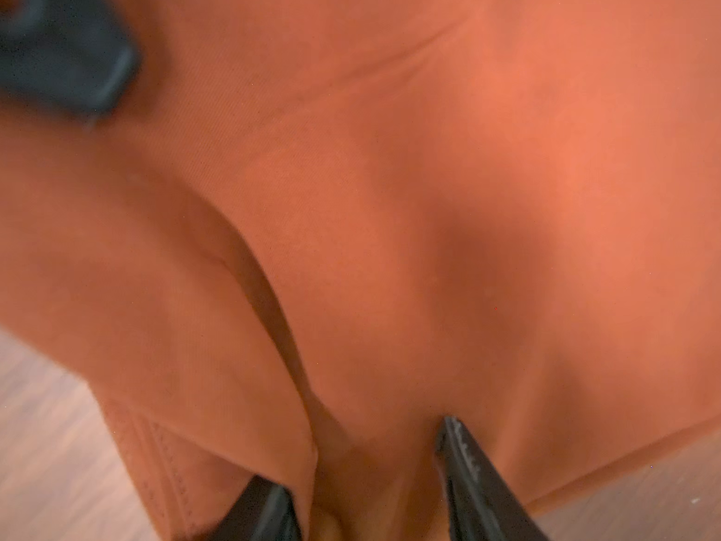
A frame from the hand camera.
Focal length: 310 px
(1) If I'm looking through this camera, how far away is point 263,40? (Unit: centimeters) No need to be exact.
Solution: Depth: 8 centimeters.
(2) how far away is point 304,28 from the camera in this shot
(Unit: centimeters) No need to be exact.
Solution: 8 centimeters.
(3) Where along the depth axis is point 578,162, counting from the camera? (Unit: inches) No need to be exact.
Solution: Close to 4 inches.
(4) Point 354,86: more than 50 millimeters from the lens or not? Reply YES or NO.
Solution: YES
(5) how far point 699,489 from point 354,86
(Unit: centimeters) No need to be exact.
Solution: About 21 centimeters apart.
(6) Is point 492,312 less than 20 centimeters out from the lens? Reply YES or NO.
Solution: YES
